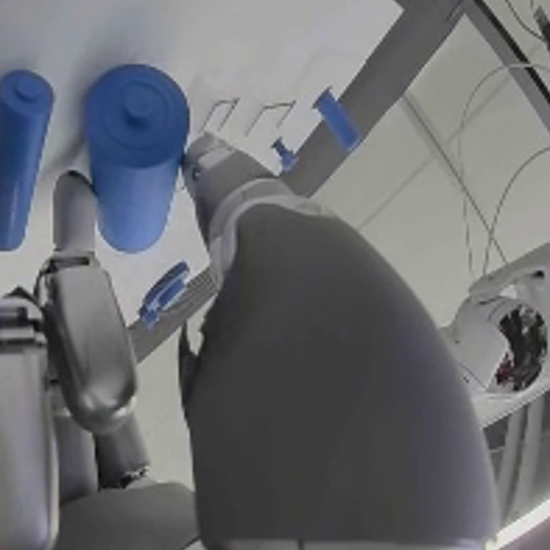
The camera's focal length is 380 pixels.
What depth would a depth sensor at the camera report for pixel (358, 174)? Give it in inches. Pixel (358, 174) sits about 73.4 inches away.
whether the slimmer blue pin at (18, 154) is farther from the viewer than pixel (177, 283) No
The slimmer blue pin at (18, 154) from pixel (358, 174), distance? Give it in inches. My estimate is 74.5 inches.
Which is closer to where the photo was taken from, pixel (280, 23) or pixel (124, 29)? Should be pixel (124, 29).
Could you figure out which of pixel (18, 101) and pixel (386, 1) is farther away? pixel (386, 1)
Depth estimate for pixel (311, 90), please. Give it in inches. Its depth is about 11.3 inches.
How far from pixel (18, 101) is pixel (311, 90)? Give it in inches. I'd say 9.8 inches.
